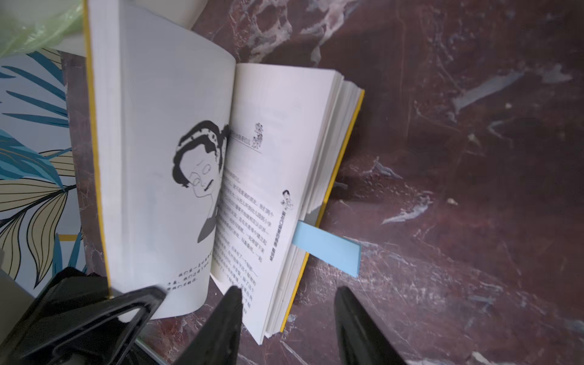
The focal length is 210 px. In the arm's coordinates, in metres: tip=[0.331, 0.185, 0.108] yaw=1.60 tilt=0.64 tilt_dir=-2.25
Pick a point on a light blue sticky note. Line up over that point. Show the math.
Light blue sticky note: pixel (327, 248)
Going straight down, the gripper lands at: (326, 254)
Offset right in the picture ≈ 0.001 m
Offset up in the picture ≈ 0.004 m
Picture right, in the arm's axes = (cos(yaw), sin(yaw)) = (cos(1.60), sin(1.60)) = (-0.029, 1.000)
Picture up, in the arm's axes = (-sin(yaw), cos(yaw)) = (-1.000, -0.029)
Move = offset right × picture right + offset up × picture up = 0.001 × (-0.029, 1.000) + 0.004 × (-1.000, -0.029) = (-0.004, 0.001) m
Goal = tip + move = (0.331, 0.185) + (-0.004, 0.001) = (0.327, 0.186) m
Distance to move = √((-0.004)² + 0.001²) = 0.004 m
Already lined up (within 0.02 m)? 0.004 < 0.02, so yes
